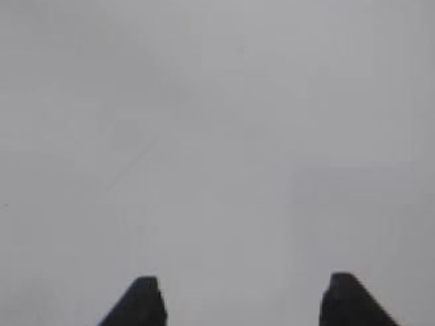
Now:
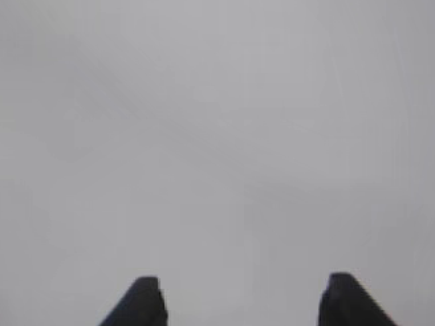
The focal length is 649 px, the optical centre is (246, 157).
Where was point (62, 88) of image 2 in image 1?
[131, 64]
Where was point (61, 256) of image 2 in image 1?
[131, 231]
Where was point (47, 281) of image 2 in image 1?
[118, 255]
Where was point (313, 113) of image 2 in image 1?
[382, 87]
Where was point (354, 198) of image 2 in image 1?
[424, 174]
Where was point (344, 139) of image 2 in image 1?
[414, 114]
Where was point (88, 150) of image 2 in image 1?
[156, 126]
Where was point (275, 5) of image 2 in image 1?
out of view
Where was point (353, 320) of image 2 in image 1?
on the gripper
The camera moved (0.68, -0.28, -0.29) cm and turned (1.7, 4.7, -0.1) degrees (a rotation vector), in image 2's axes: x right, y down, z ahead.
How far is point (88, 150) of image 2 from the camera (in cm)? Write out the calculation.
Same point in image 1: (156, 126)
Lens distortion: small
With the camera's turn undone = (156, 126) rotated by (-1.7, -4.7, 0.1) degrees = (101, 145)
Parallax in x = 101 - 88 = 13 px
Pixels from centre = 101 - 246 = -145 px
Depth = (focal length * move right - pixels from centre * move ahead) / parallax = (649 * 0.68 - (-145) * (-0.29)) / 13 = (441.32 - 42.05) / 13 = 399.27 / 13 = 30.7 cm
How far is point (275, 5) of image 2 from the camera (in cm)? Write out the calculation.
Same point in image 1: out of view, so can't triangulate
Depth ~ 33.7 cm
